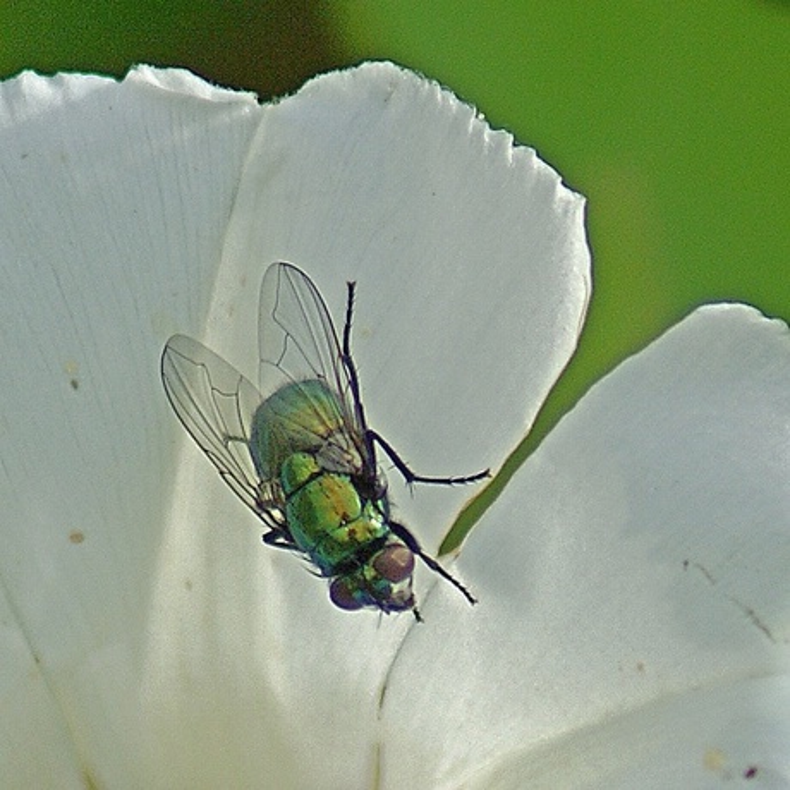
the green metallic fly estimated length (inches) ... 0.4
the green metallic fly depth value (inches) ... 3.0
